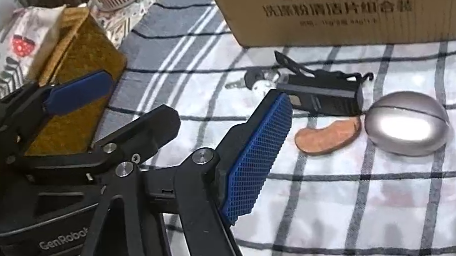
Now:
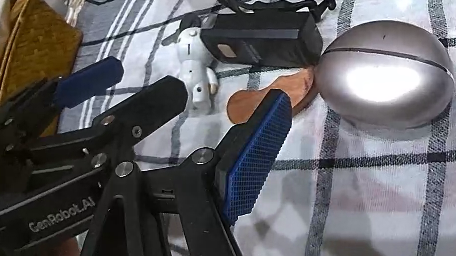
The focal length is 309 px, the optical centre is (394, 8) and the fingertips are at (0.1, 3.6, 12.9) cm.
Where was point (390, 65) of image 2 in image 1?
[410, 116]
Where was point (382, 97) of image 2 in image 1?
[403, 136]
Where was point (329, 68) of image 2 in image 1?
[373, 117]
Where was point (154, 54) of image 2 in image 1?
[217, 93]
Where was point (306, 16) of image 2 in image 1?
[357, 84]
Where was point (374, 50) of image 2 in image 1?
[400, 107]
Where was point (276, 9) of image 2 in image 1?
[334, 76]
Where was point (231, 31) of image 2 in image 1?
[300, 87]
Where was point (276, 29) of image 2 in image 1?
[336, 89]
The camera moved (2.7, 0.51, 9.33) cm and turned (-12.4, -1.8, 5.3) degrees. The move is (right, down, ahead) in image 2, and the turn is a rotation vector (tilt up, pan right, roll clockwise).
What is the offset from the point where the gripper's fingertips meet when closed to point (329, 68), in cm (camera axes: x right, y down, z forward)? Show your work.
In image 1: (373, 117)
Lens distortion: small
Corrected for the turn = (373, 117) rotated by (12.4, 1.8, -5.3) degrees = (390, 47)
Disparity in x = 390 - 329 = 61 px
Pixels from centre = 390 - 394 = -4 px
Depth = (focal length * move right - pixels from centre * move ahead) / disparity = (309 * 2.7 - (-4) * 9.33) / 61 = (834.3 - (-37.32)) / 61 = 871.62 / 61 = 14.3 cm
Right of the camera = (x - centre x) * depth / focal length = (329 - 394) * 14.3 / 309 = -3.0 cm
Down from the camera = (y - centre y) * depth / focal length = (68 - 8) * 14.3 / 309 = 2.8 cm
Offset = (right, down, depth) - fingertips = (-3.0, 2.8, 14.3) - (0.1, 3.6, 12.9) = (-3.1, -0.8, 1.4) cm
Between the fingers? no
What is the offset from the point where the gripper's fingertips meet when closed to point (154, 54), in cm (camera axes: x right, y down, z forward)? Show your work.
In image 1: (217, 93)
Lens distortion: too large to triangulate
Depth by eye ≈ 18.5 cm
Right of the camera ≈ -18.7 cm
Down from the camera ≈ 3.5 cm
Offset = (right, down, depth) - fingertips = (-18.7, 3.5, 18.5) - (0.1, 3.6, 12.9) = (-18.8, -0.1, 5.6) cm
Between the fingers? no
